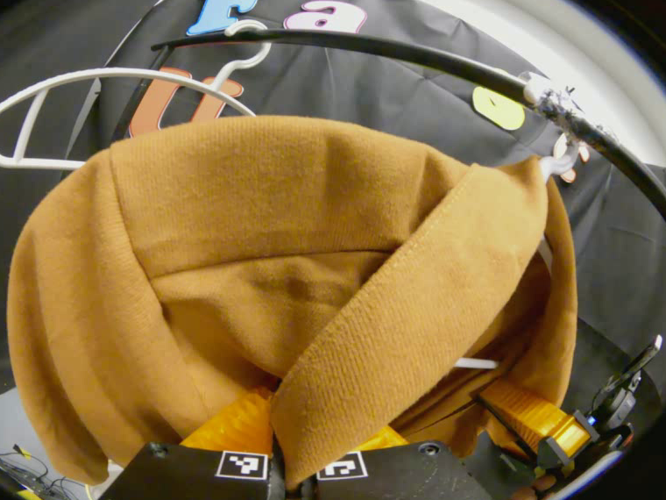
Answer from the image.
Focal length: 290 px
**Question:** is the brown garment @ column 263, row 234 more distant from the lens than the point at column 387, row 454
**Answer:** yes

**Question:** is the point at column 244, row 52 more distant from the lens than the point at column 273, row 188
**Answer:** yes

**Question:** is the point at column 315, row 76 more distant from the lens than the point at column 162, row 146
**Answer:** yes

**Question:** Camera-to-point at column 308, row 140 range?
**Answer:** 84 millimeters

**Question:** The point at column 288, row 255: less than 50 millimeters from camera?
**Answer:** no

**Question:** Can you measure the point at column 308, row 140 to the brown garment @ column 263, row 234?
**Answer:** 39 millimeters

